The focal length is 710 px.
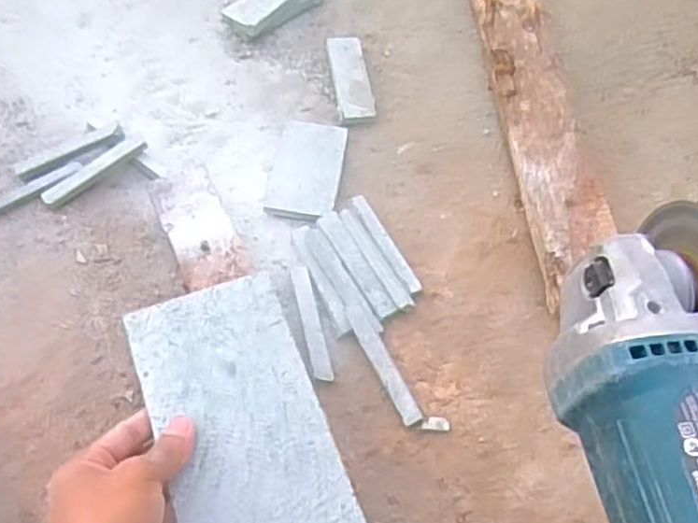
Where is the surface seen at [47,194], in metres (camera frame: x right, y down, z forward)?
(-0.260, -0.058, 0.604)

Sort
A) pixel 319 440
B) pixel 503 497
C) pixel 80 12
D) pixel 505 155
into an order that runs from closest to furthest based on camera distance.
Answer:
pixel 319 440
pixel 503 497
pixel 505 155
pixel 80 12

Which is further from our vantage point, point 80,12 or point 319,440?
point 80,12

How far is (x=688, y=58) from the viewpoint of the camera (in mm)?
699

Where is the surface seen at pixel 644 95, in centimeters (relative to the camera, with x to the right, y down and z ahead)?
(28.2, -15.8, 67.8)

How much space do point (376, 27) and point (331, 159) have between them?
7.34 inches

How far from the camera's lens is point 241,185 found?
0.625 m

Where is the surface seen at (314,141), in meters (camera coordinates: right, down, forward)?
(-0.031, -0.108, 0.635)

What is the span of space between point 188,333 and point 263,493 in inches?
4.53

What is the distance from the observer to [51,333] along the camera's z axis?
1.808 feet

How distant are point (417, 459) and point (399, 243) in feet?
0.594

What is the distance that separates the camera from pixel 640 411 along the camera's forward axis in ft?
0.943

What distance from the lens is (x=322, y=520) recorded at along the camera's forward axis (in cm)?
40.2

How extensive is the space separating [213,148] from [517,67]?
289 mm

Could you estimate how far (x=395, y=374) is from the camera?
20.53 inches

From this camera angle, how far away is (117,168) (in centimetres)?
62.0

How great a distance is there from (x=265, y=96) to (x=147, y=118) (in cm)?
11.4

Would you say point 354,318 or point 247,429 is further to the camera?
point 354,318

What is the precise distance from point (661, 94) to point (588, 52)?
0.082m

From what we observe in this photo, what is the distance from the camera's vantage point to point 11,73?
27.17 inches

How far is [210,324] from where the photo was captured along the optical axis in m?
0.463

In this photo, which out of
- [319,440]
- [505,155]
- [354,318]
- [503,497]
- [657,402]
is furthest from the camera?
[505,155]

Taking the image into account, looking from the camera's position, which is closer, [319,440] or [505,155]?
[319,440]
